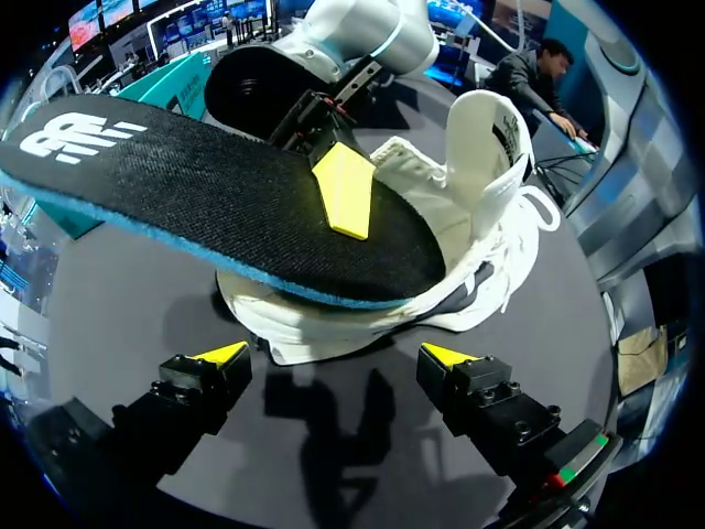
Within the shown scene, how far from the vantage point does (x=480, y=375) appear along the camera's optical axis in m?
0.063

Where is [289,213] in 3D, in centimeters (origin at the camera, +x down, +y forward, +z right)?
(-1.8, 8.2, -2.0)

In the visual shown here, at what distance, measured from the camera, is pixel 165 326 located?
173mm

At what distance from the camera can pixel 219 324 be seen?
0.181m

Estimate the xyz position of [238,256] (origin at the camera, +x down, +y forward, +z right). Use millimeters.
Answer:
(-2, 61, -30)

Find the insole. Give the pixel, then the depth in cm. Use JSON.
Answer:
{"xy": [198, 186], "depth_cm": 6.0}

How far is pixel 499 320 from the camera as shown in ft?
0.631

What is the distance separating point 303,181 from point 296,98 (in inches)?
3.50

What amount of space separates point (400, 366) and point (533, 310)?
0.173 m

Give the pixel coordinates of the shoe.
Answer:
[473,219]

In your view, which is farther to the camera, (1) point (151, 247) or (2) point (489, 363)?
(1) point (151, 247)

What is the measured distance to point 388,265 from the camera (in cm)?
10.5

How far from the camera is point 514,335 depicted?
0.606ft

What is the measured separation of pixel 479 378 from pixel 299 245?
0.255ft

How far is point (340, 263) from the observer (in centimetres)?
8.8

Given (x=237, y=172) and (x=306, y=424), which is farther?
(x=306, y=424)

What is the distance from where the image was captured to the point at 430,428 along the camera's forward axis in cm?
15.0

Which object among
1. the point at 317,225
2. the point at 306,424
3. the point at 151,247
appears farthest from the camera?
the point at 151,247

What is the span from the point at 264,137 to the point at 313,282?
0.135 m
